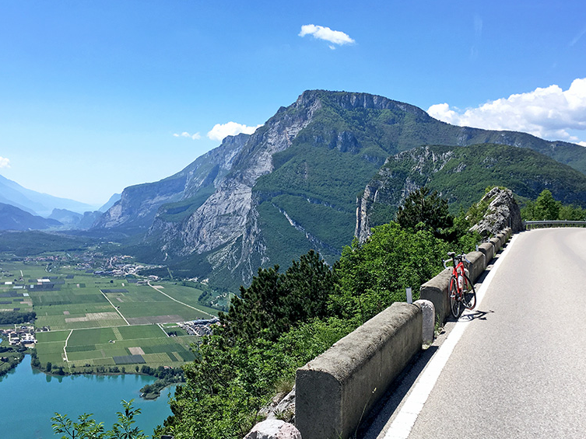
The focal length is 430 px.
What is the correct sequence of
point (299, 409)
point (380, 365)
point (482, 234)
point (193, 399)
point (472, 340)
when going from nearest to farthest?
point (299, 409) → point (380, 365) → point (472, 340) → point (193, 399) → point (482, 234)

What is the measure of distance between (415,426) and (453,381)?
1.43 m

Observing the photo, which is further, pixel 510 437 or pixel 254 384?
pixel 254 384

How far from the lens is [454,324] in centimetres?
845

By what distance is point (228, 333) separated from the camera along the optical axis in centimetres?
1679

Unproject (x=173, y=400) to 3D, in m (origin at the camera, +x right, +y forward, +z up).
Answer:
(-3.80, 13.98, -5.78)

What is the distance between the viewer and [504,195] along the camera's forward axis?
41.2 m

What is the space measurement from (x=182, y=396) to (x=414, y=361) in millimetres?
9790

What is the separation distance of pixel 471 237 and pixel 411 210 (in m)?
3.69

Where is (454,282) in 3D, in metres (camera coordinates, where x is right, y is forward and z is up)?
(3.30, 8.87, -1.29)

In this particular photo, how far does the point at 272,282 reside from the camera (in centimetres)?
1721

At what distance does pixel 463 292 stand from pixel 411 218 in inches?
548

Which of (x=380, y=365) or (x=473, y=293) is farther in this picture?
(x=473, y=293)

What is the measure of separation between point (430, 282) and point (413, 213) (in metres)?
15.4

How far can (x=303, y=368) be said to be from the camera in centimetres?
375

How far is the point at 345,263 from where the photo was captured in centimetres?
1540

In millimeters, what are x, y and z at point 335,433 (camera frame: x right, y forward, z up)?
(356, 3737, -1823)

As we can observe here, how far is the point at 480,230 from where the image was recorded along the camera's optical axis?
31537mm

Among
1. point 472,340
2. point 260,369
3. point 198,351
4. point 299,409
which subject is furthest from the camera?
point 198,351

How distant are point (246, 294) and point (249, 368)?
8.35 meters

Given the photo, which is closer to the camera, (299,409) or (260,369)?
(299,409)

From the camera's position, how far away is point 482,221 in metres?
36.8

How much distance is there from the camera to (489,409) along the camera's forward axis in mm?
4530
